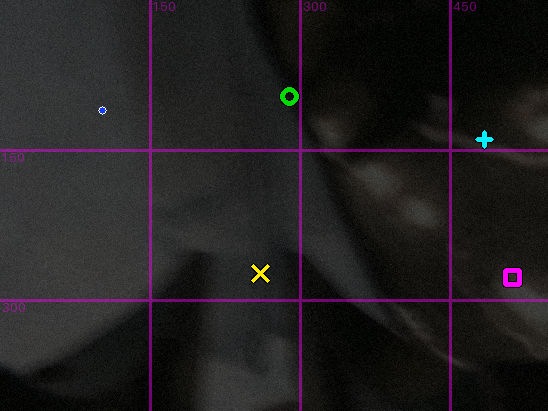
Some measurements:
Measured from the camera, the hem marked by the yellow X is 17.6 cm away.
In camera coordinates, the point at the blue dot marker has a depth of 16.8 cm.
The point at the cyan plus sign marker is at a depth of 13.2 cm.
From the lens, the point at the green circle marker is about 14.3 cm away.
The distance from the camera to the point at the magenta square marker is 15.8 cm.
